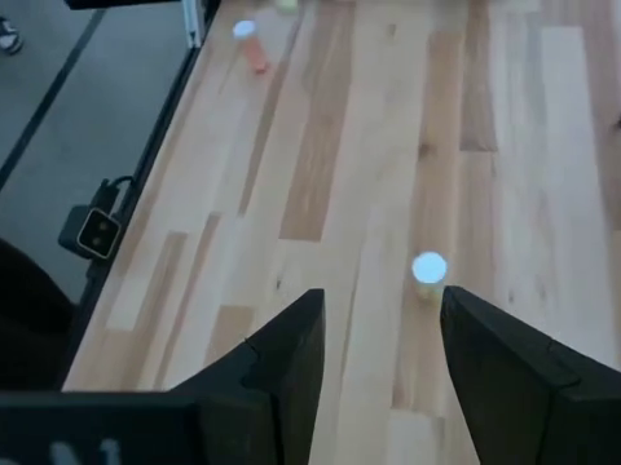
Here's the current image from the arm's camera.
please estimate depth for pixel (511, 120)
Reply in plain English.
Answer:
Around 431 mm.
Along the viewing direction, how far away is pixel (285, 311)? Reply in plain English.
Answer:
Looks like 90 mm.
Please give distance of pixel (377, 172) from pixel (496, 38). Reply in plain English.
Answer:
I'd say 233 mm.
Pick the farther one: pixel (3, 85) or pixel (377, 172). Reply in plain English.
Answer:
Pixel (3, 85) is deeper.
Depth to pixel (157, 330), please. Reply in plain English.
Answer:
428 mm, roughly.
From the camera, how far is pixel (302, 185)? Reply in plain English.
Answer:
462 mm or so.
